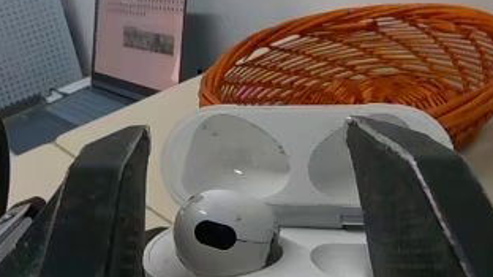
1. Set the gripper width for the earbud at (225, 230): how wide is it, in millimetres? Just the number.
19
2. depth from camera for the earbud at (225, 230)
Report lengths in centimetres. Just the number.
11.4
